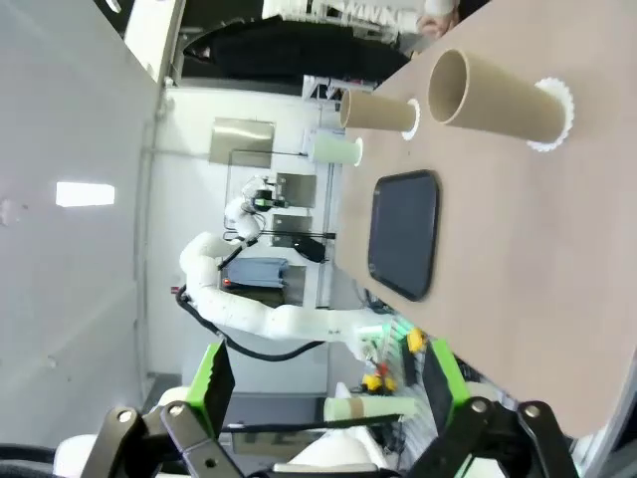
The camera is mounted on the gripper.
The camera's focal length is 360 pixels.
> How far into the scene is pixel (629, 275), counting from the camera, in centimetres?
25.7 centimetres
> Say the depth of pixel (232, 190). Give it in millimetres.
4414 millimetres
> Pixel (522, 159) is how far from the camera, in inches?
16.7 inches
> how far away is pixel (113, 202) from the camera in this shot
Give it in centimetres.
324.3 centimetres
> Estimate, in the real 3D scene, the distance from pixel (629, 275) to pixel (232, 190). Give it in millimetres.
4457 millimetres
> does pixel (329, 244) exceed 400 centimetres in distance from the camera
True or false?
true
